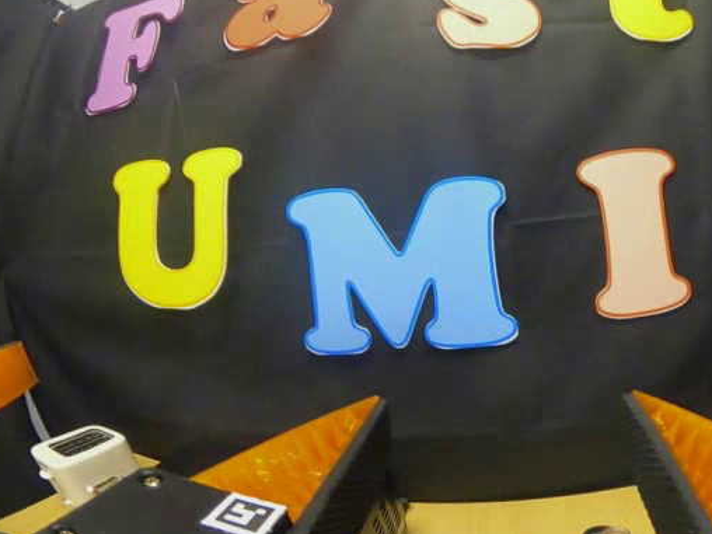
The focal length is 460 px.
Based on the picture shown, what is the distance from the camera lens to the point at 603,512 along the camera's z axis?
542 millimetres

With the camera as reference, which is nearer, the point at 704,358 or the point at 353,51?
the point at 704,358

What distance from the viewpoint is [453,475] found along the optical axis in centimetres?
69.5

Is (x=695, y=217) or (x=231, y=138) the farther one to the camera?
(x=231, y=138)

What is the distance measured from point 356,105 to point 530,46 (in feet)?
1.077

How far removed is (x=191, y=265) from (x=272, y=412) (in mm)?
335

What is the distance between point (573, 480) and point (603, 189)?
57.5cm

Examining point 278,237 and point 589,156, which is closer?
point 589,156

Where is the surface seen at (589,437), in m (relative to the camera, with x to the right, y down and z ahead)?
(0.360, 0.341, 0.627)

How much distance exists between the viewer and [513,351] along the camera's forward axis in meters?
0.667

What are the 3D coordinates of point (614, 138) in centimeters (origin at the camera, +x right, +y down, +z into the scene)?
(41.5, -23.9, 61.3)

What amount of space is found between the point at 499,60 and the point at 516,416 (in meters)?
0.688

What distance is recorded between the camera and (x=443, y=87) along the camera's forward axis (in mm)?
684

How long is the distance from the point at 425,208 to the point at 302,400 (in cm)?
44.0

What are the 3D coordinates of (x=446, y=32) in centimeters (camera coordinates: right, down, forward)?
(13.4, -46.6, 67.9)

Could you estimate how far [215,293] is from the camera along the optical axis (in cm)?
81.0

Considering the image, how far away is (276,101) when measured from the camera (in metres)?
0.766

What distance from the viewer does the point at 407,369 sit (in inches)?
28.27

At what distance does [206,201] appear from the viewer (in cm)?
80.5

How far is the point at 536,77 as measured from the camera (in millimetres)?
644

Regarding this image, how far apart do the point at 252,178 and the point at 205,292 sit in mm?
249
